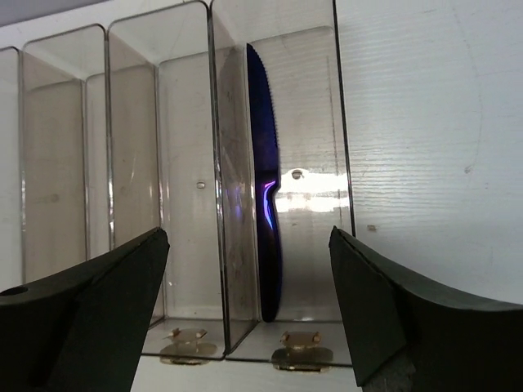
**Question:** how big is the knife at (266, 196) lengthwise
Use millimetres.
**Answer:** 202

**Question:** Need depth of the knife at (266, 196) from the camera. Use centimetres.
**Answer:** 24.7

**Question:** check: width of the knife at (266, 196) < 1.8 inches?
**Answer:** yes

